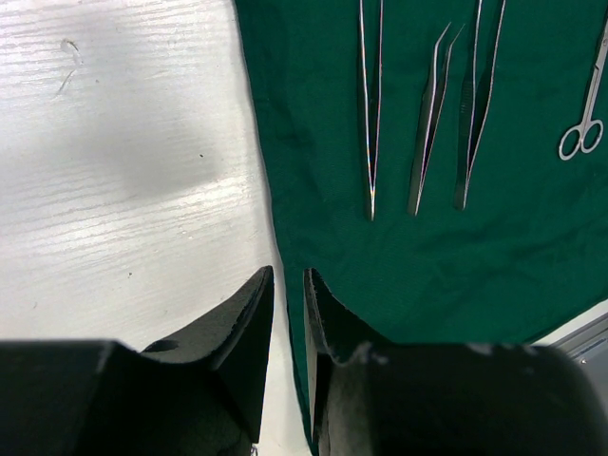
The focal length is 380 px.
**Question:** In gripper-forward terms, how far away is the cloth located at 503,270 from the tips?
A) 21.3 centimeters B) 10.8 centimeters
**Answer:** B) 10.8 centimeters

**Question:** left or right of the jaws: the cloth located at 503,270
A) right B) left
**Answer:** A) right

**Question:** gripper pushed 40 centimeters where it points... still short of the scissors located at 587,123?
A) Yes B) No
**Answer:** B) No

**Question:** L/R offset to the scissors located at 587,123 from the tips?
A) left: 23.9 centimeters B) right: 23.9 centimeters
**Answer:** B) right: 23.9 centimeters

